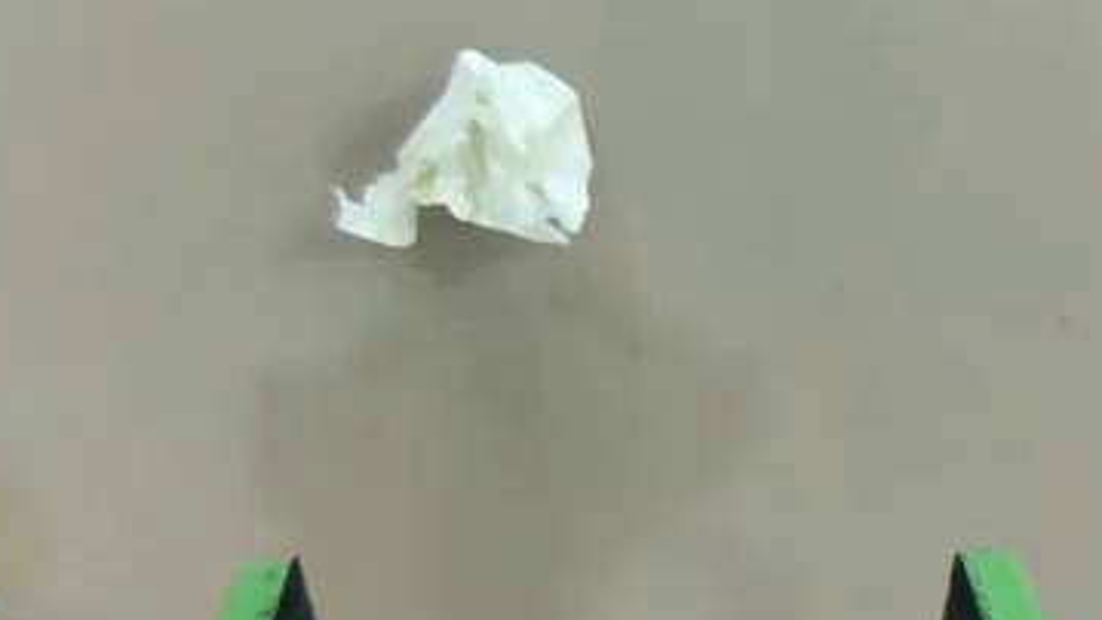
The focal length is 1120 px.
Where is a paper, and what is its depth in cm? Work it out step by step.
Pixel: (501, 151)
Opposite edges: (461, 53), (464, 219)
Size in the image = √((464 − 461)² + (219 − 53)²) = 166 px
Real size ≈ 5.2 cm
Distance from the camera = focal length × real size ÷ size in the image = 1120 × 5.2 ÷ 166 = 35.1 cm
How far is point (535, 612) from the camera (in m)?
0.365
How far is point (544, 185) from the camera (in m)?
0.325
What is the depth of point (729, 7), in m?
0.377
